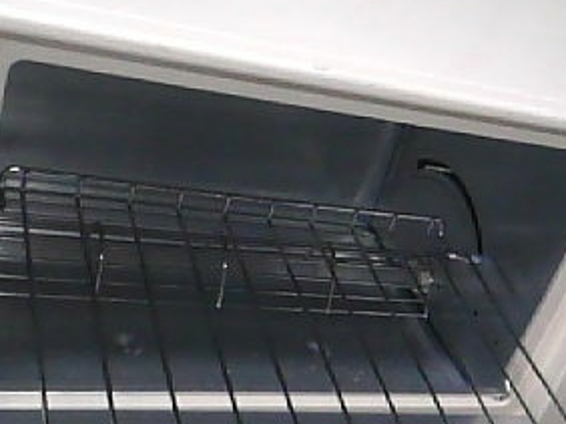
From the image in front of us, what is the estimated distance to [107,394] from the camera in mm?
408

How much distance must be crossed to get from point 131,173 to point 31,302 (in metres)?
0.11

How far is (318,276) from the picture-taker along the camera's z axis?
0.57 metres

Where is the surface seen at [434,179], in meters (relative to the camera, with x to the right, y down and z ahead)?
(0.091, -0.019, 0.589)

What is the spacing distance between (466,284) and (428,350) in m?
0.06

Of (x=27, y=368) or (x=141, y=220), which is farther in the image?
(x=141, y=220)

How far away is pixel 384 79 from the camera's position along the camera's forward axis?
13.67 inches

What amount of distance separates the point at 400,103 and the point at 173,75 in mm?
83

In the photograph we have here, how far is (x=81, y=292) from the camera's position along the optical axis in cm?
48.3

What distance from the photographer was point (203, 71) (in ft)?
1.07

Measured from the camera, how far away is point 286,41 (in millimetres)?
350

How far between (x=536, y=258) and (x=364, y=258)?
131 mm

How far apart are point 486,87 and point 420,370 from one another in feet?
0.58

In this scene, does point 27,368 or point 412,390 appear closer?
point 27,368

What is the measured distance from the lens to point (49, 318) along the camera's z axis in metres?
0.46

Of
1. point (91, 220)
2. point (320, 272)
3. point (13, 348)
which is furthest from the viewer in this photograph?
point (320, 272)

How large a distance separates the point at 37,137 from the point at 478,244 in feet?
0.82

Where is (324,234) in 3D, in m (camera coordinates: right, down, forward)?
(0.025, 0.014, 0.607)

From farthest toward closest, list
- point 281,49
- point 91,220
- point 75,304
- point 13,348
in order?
point 91,220 → point 75,304 → point 13,348 → point 281,49

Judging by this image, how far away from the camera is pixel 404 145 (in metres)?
0.59

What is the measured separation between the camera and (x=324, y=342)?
0.52 metres

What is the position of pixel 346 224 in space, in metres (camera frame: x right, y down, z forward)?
(0.040, 0.008, 0.616)

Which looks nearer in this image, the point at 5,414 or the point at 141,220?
the point at 5,414
